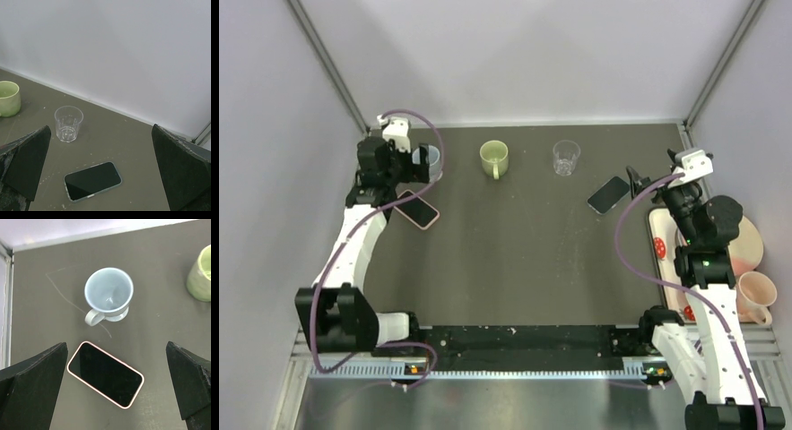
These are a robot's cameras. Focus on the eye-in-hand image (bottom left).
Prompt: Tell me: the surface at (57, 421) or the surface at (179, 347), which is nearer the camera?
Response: surface at (179, 347)

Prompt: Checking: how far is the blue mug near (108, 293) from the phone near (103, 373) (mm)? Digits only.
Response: 166

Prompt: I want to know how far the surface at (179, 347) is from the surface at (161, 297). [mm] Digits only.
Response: 284

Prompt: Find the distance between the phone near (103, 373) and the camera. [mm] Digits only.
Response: 348

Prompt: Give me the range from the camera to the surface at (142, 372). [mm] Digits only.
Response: 347

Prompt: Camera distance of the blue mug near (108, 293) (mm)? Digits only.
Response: 369

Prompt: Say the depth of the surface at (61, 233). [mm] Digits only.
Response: 474

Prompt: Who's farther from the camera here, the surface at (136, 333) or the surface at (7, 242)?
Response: surface at (7, 242)

